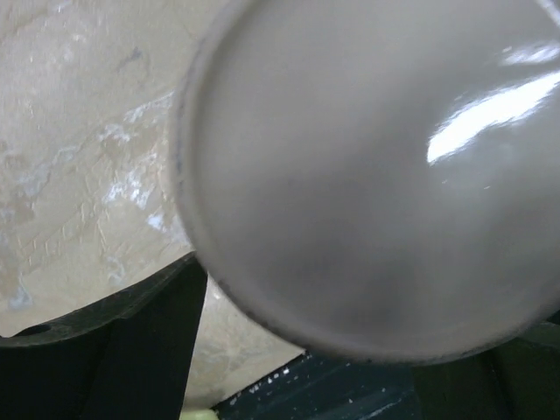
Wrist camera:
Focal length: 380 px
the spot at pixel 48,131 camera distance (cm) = 20.5
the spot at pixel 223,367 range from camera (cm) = 25.2
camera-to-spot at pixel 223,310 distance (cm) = 23.6
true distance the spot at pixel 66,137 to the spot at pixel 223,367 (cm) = 16.7
